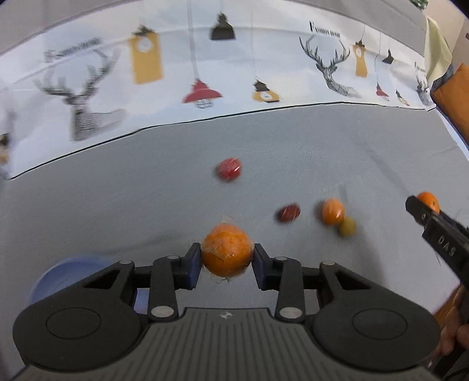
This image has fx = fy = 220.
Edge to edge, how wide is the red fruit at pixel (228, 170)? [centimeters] 3.7 centimeters
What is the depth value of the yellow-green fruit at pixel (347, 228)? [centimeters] 26.9 centimeters
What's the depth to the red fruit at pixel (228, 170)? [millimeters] 301 millimeters
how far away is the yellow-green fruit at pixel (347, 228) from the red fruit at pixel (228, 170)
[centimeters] 18.7 centimeters
